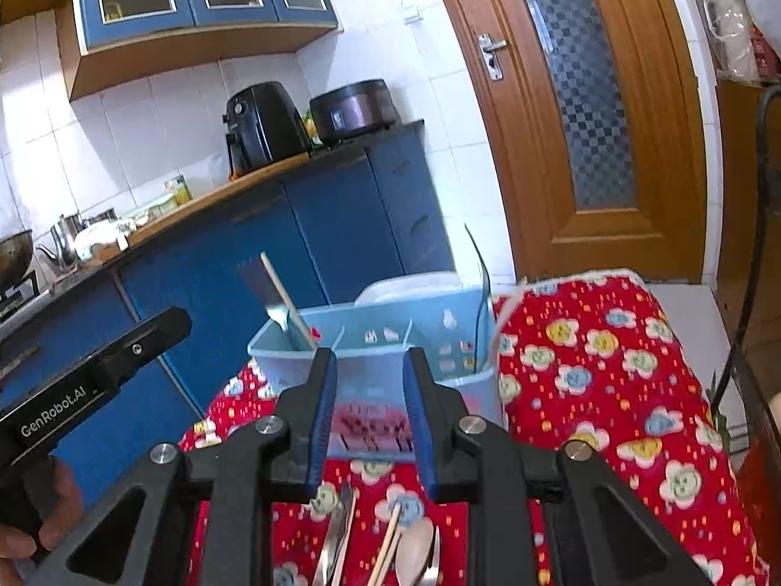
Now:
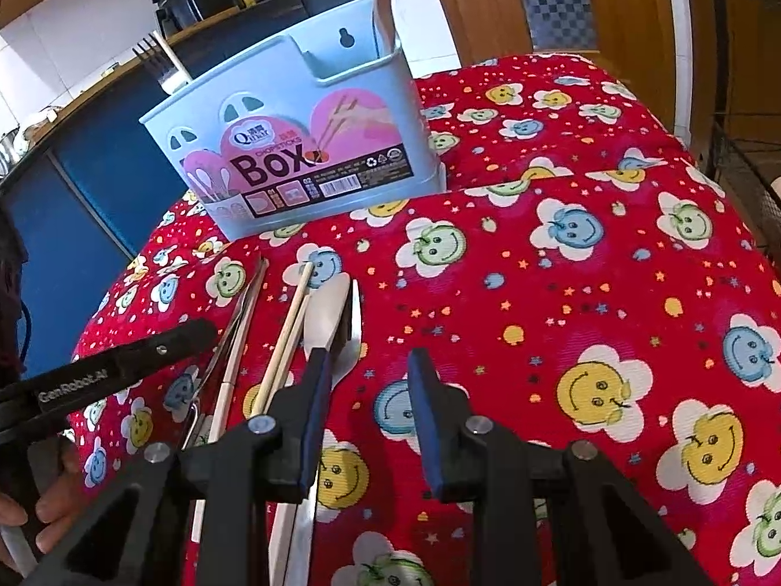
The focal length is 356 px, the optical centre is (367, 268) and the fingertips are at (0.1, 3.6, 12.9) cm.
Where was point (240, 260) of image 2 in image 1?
[333, 484]
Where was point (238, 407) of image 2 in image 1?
out of view
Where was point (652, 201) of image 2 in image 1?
[661, 472]
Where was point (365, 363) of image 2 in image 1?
out of view
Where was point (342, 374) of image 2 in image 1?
out of view
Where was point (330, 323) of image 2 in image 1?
[419, 560]
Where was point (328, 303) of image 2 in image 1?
[417, 543]
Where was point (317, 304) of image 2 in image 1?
[407, 541]
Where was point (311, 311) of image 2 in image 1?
[402, 546]
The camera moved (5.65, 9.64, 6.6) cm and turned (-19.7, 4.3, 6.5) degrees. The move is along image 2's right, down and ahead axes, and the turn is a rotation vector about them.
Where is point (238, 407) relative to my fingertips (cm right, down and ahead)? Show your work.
Same point in image 1: out of view, so can't triangulate
Depth by eye ≈ 16.8 cm
Right of the camera ≈ -6.8 cm
Down from the camera ≈ 7.3 cm
Offset = (right, down, depth) - fingertips = (-6.8, 7.3, 16.8) - (0.1, 3.6, 12.9) = (-6.9, 3.7, 3.9) cm
Between the fingers? no
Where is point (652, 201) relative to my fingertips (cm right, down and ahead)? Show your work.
Same point in image 1: (661, 472)
Lens distortion: too large to triangulate
Depth by eye ≈ 14.6 cm
Right of the camera ≈ 15.7 cm
Down from the camera ≈ -3.7 cm
Offset = (right, down, depth) - fingertips = (15.7, -3.7, 14.6) - (0.1, 3.6, 12.9) = (15.6, -7.3, 1.7) cm
Between the fingers? no
